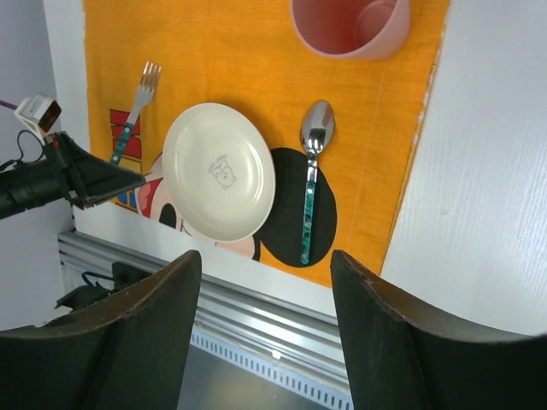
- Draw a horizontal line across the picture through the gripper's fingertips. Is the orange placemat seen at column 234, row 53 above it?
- Yes.
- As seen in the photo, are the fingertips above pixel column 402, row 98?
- No.
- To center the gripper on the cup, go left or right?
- Right.
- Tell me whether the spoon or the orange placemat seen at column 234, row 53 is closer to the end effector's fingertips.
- The spoon.
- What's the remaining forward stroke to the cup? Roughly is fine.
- About 268 mm.
